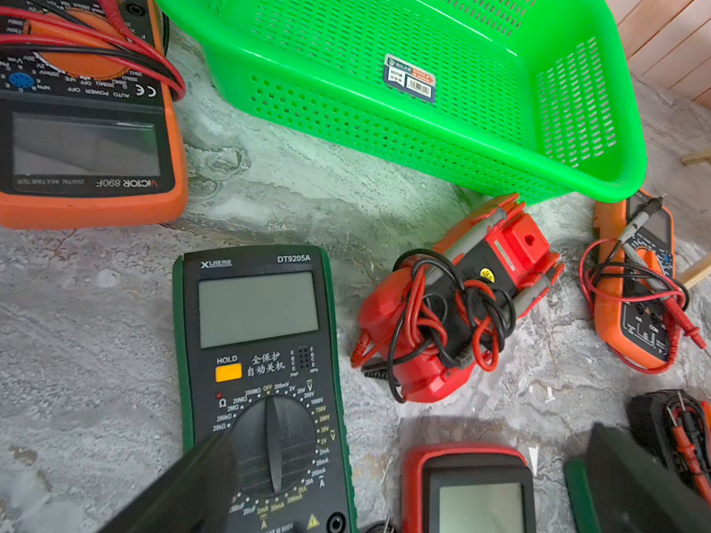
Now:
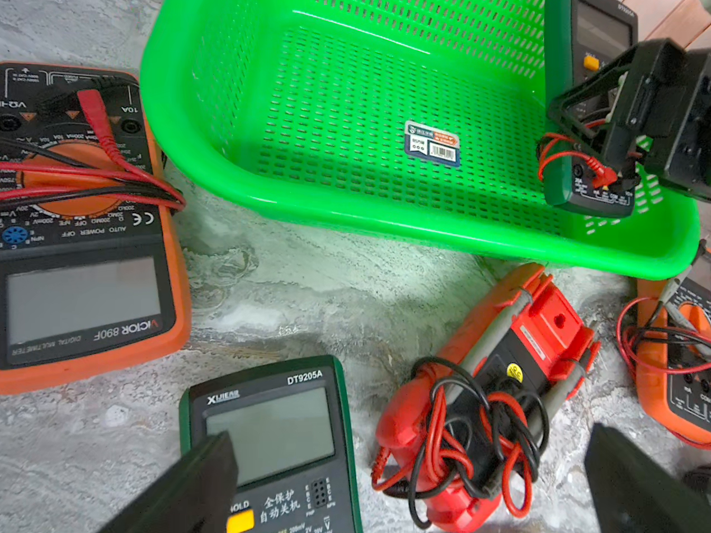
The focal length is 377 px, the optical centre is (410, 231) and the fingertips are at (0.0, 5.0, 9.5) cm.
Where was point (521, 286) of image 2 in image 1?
[496, 204]
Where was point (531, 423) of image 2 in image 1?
[501, 310]
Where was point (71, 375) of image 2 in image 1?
[74, 213]
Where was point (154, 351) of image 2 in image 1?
[154, 209]
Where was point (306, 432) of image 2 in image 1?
[293, 308]
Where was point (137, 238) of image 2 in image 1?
[140, 107]
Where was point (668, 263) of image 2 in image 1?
[619, 185]
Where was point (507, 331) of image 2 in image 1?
[482, 239]
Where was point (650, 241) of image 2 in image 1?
[604, 167]
